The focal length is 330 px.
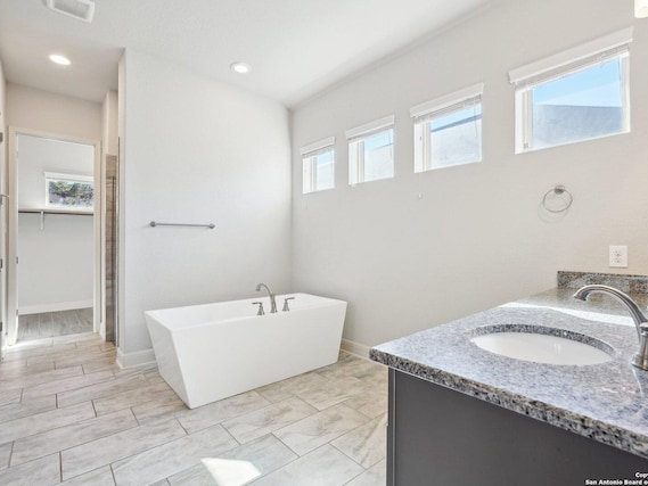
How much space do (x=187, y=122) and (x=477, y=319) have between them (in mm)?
3108

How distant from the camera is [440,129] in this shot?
105 inches

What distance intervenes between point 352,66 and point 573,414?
3.21m

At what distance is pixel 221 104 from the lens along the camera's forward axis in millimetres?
3446

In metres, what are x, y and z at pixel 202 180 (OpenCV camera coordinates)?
(-1.23, -0.63, 3.31)

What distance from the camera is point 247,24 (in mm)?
2514

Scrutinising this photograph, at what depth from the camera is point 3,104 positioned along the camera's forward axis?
3293mm

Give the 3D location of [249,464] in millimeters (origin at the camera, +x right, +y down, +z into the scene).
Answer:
(-369, 1105, 1639)

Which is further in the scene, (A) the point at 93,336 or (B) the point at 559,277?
(A) the point at 93,336

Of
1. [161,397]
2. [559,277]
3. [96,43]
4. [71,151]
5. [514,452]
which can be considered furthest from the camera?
[71,151]

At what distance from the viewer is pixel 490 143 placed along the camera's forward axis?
2.31 m

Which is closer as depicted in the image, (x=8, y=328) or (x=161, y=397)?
(x=161, y=397)

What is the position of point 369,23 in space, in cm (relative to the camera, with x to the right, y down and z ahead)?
(34, -165, 249)

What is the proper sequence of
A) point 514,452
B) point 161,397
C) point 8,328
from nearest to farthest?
point 514,452 < point 161,397 < point 8,328

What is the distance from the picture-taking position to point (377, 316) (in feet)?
9.99

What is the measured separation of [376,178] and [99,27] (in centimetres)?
257

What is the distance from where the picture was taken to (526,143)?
2180 millimetres

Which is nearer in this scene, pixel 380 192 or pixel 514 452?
pixel 514 452

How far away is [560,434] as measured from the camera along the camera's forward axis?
23.2 inches

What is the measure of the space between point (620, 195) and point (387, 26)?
192cm

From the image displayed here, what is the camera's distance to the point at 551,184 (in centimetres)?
204

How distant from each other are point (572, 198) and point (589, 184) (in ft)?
0.34

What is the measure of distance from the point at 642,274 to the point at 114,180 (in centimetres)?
441
